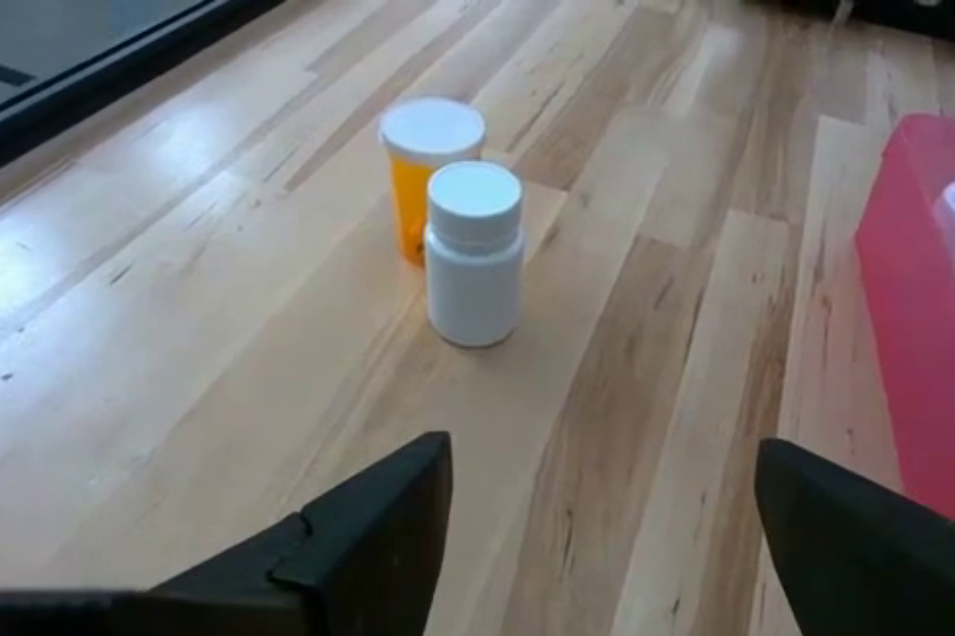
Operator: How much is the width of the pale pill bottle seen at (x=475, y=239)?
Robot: About 1.5 inches, judging by the image.
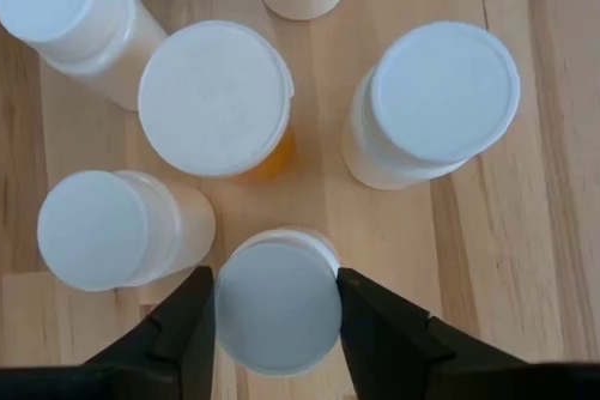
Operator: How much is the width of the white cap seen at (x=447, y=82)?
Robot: About 1.3 inches, judging by the image.
